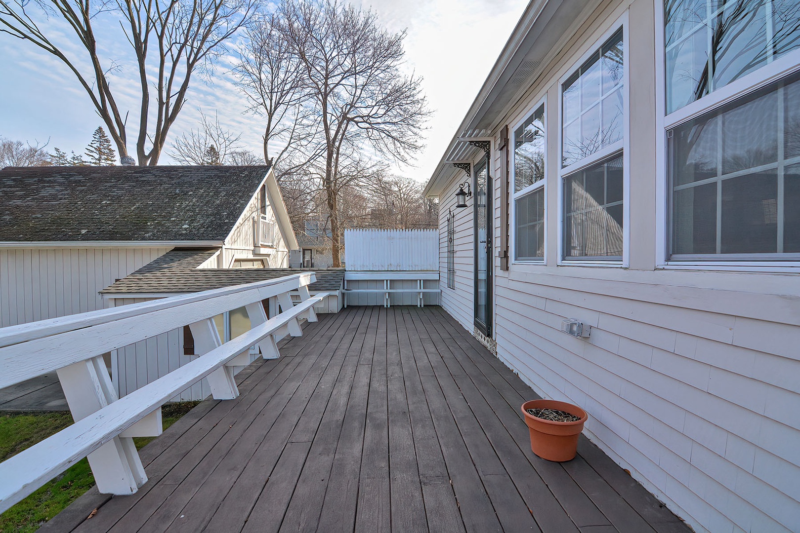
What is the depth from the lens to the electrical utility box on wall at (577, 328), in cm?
240.2
